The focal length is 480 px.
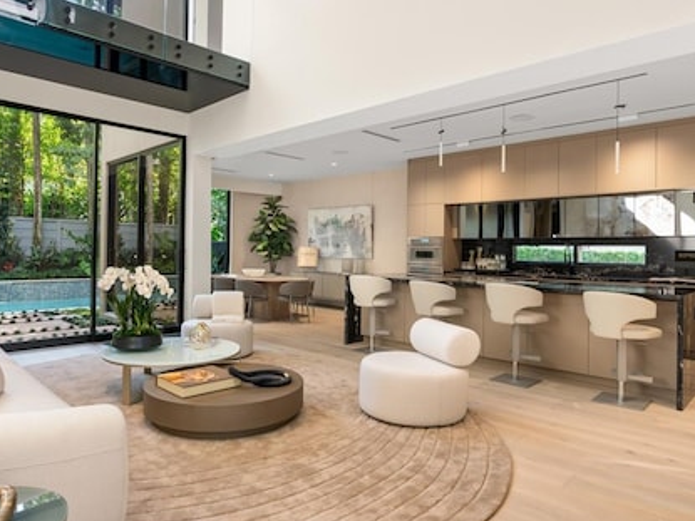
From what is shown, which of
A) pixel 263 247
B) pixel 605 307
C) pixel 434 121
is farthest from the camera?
pixel 263 247

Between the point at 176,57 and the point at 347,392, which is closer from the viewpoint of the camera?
the point at 347,392

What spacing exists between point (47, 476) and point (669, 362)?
485 cm

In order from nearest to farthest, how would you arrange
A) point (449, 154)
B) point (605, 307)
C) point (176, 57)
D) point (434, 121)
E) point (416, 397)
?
point (416, 397)
point (605, 307)
point (176, 57)
point (434, 121)
point (449, 154)

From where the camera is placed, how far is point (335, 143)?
24.0ft

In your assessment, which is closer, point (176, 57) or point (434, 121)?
point (176, 57)

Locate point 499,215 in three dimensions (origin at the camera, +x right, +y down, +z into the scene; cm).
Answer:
(245, -74, 795)

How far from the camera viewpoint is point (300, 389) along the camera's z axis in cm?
359

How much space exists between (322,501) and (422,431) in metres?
1.23

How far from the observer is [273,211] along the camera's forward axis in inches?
444

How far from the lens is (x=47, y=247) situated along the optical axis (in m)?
5.75

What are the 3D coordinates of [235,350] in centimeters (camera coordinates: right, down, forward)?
(-98, 78, 414)

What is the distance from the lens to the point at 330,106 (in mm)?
5105

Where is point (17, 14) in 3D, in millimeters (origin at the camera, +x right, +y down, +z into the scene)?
(-2996, -2234, 4166)

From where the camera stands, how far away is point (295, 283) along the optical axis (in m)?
8.49

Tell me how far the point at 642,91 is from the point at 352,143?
371 cm

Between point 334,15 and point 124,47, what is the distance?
86.6 inches

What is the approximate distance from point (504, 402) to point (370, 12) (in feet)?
12.7

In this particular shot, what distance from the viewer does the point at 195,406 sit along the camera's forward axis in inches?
123

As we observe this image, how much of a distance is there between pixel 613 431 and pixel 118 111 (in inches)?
255

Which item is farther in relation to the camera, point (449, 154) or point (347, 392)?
point (449, 154)

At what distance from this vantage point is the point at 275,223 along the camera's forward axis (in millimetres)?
11147

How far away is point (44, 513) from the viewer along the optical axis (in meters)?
1.39
